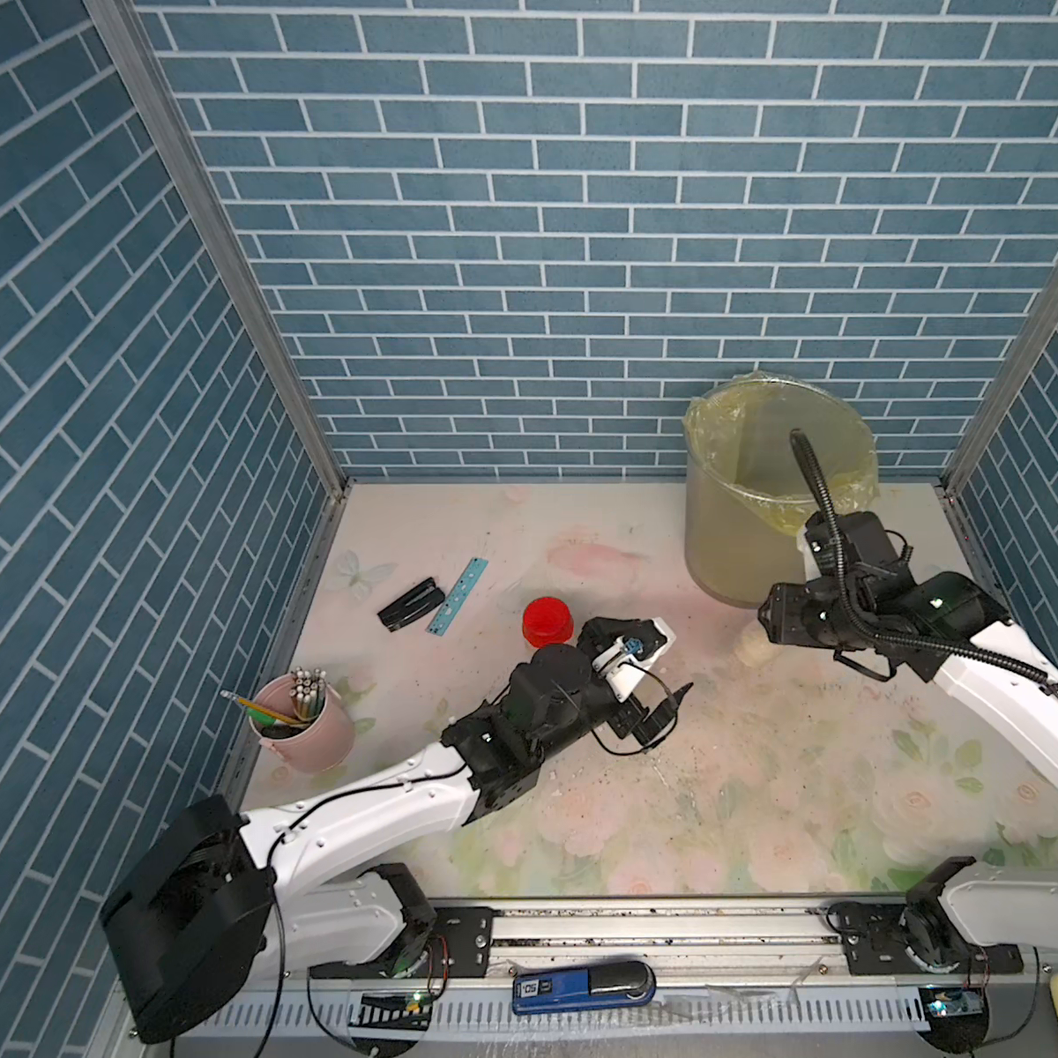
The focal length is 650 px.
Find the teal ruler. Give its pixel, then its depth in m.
(461, 592), 1.074 m
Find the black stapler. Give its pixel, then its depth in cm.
(421, 599), 103.0 cm
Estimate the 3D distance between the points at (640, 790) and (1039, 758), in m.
0.52
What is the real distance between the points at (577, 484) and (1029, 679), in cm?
90.3
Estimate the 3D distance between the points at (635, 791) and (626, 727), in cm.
22.0
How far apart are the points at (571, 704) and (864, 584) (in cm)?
28.3
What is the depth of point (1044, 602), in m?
1.02
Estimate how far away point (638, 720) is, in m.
0.68
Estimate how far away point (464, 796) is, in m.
0.55
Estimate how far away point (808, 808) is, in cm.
86.2
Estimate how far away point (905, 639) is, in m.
0.52
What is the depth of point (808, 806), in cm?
86.2
